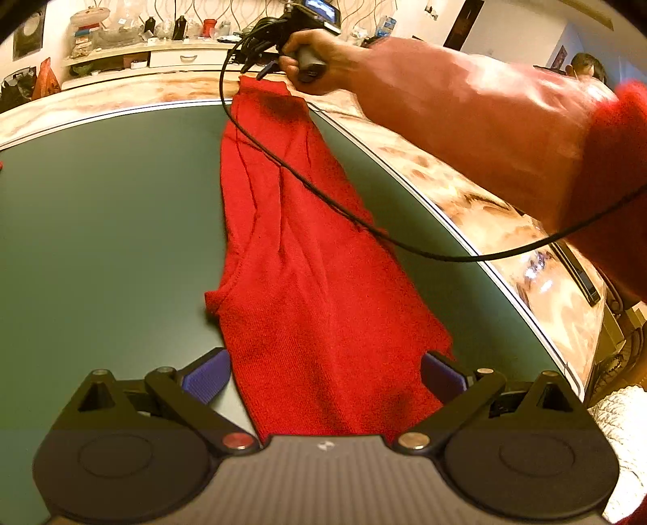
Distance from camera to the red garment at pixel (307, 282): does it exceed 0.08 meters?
Yes

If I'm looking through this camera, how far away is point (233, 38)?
Approximately 1.368 meters

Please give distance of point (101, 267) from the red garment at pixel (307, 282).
Approximately 0.138 meters

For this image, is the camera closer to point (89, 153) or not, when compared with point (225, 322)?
No

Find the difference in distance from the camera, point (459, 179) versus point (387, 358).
Approximately 0.294 meters

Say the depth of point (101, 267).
Approximately 0.152 meters

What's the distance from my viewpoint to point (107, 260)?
Approximately 0.156 meters

